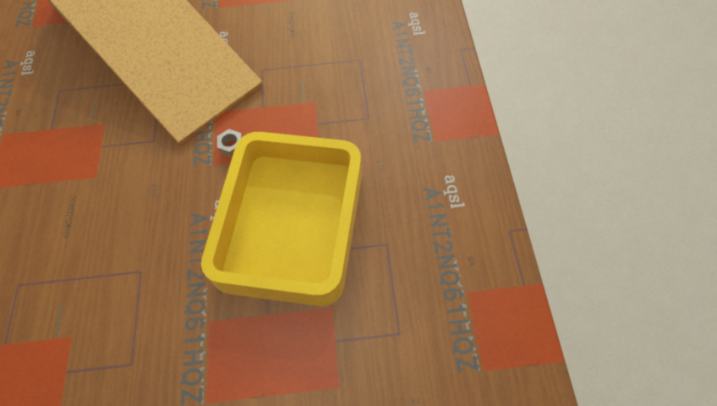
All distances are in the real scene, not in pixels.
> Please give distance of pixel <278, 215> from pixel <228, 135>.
85 mm.
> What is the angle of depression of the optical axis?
63°.
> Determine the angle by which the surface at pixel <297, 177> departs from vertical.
90°.
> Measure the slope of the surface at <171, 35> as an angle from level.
17°.
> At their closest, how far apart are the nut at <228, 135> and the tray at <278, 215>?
7 mm.
